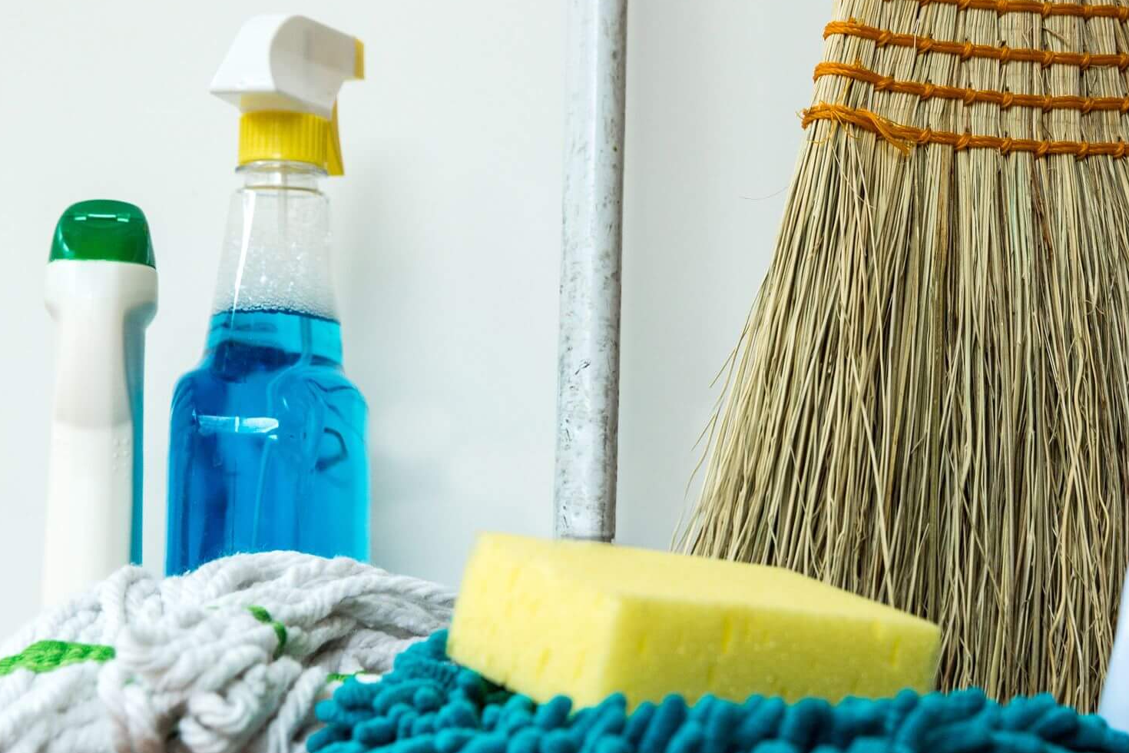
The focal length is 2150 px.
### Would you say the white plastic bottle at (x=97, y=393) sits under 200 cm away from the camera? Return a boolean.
true

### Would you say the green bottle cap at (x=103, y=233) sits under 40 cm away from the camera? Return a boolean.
false

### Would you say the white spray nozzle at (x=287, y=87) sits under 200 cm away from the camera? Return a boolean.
true

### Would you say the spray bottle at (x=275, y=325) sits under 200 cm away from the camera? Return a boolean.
true

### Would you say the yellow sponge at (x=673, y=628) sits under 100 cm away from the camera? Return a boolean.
true

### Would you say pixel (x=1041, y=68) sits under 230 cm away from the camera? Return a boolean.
true

